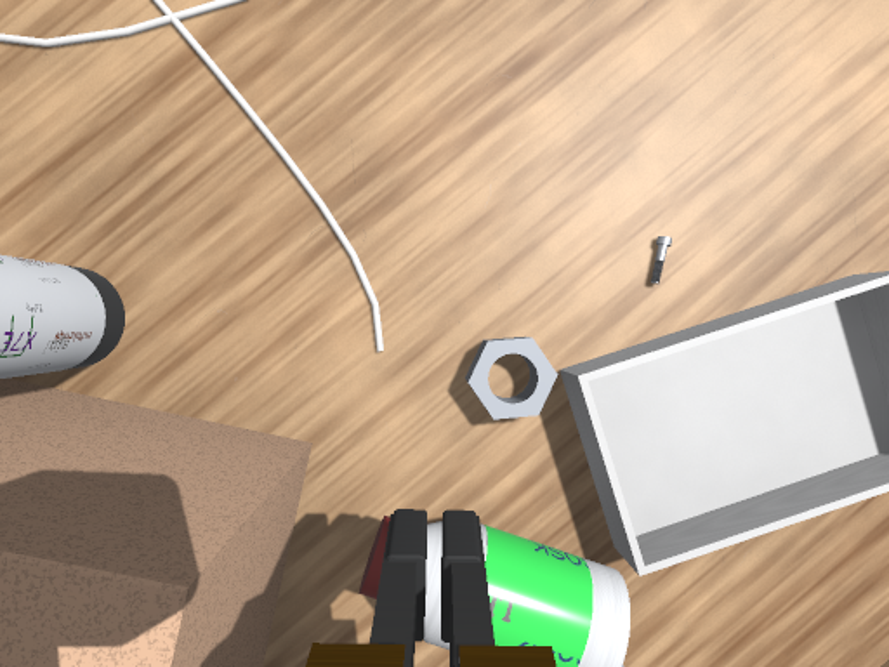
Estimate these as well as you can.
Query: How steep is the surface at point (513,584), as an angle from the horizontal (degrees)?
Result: 35 degrees
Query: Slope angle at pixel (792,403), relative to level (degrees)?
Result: 0 degrees
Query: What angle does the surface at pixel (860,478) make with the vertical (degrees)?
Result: 0 degrees
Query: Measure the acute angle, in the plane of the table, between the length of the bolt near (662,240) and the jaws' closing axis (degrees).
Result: 79 degrees
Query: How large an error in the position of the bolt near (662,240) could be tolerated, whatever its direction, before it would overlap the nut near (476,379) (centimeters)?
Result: 6 cm
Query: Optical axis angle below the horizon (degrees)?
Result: 87 degrees
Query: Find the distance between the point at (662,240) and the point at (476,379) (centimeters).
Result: 10 cm
